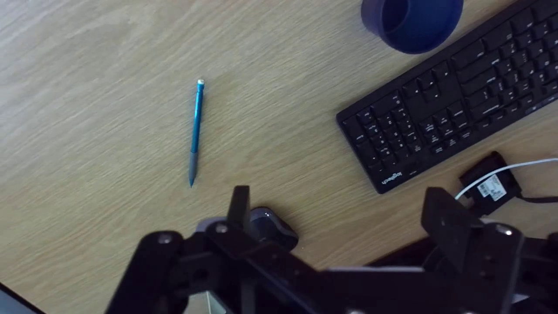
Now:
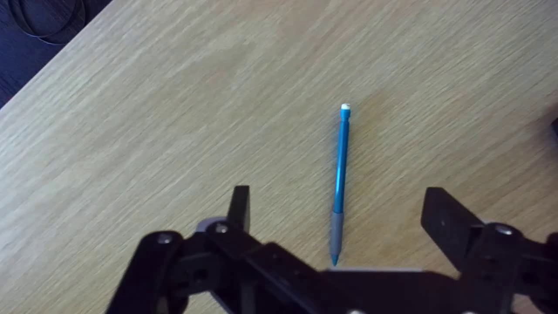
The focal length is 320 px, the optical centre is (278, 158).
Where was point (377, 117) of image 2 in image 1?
[225, 91]
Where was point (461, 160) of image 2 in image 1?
[282, 128]
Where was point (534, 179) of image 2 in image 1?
[329, 146]
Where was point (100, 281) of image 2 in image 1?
[17, 177]
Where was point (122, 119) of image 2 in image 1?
[31, 63]
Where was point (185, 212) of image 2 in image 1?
[82, 136]
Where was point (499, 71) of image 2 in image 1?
[311, 73]
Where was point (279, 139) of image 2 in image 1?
[154, 95]
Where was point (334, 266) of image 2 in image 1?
[191, 186]
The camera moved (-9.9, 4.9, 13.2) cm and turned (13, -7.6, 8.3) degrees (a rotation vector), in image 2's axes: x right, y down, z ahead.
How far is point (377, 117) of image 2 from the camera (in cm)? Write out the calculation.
Match in image 1: (225, 91)
Lens distortion: small
Without the rotation = (225, 91) rotated by (-13, 7.6, -8.3) degrees = (265, 170)
Disparity in x = 265 - 377 = -112 px
Pixels from centre = 265 - 278 = -13 px
Depth = (focal length × move right - pixels from centre × move ahead) / disparity = (320 × (-9.9) - (-13) × 13.2) / (-112) = (-3168 - (-171.6)) / (-112) = -2996.4 / (-112) = 26.8 cm
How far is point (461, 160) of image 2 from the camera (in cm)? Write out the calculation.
Match in image 1: (282, 128)
Lens distortion: small
Without the rotation = (282, 128) rotated by (-13, 7.6, -8.3) degrees = (326, 197)
Disparity in x = 326 - 461 = -135 px
Pixels from centre = 326 - 278 = 48 px
Depth = (focal length × move right - pixels from centre × move ahead) / disparity = (320 × (-9.9) - 48 × 13.2) / (-135) = (-3168 - 633.6) / (-135) = -3801.6 / (-135) = 28.2 cm
